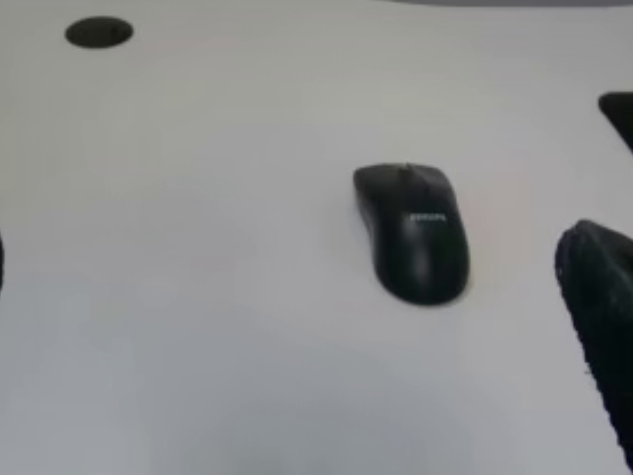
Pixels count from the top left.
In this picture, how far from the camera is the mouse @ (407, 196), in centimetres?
43.4cm
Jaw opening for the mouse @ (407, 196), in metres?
0.050m
